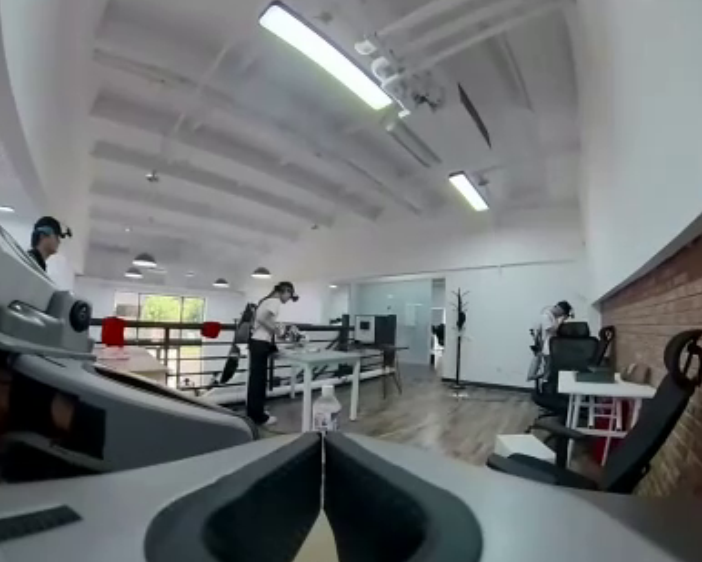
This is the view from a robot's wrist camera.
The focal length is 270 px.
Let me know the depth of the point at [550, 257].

~3.99 m

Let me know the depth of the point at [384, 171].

~4.27 m

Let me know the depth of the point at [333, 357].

~2.78 m

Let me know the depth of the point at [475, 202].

~3.84 m

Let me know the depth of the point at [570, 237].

~3.79 m

